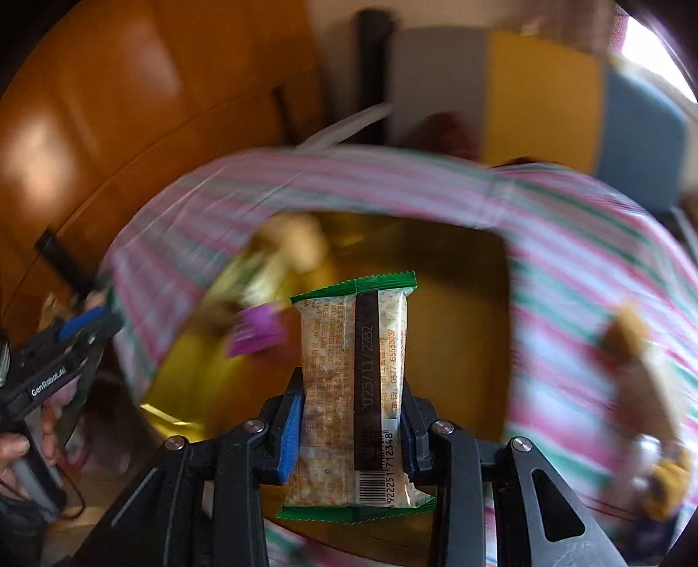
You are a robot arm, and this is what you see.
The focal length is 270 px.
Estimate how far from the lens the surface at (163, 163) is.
~67.2 cm
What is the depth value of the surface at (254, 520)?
~4.4 cm
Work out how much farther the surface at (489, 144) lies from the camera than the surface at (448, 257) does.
~39.5 cm
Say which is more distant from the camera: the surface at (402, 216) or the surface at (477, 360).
the surface at (402, 216)
